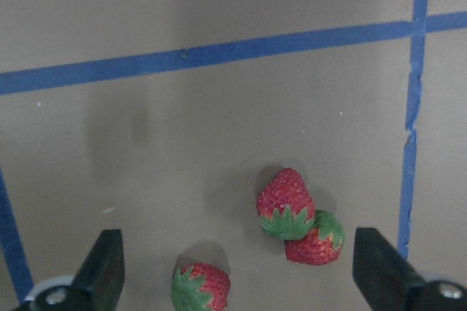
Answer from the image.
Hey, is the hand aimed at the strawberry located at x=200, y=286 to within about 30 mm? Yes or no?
no
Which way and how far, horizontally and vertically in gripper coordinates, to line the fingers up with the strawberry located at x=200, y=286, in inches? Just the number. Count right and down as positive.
-0.7, 1.8
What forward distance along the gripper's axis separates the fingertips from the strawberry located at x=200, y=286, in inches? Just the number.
1.4
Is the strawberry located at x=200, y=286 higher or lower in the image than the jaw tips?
lower
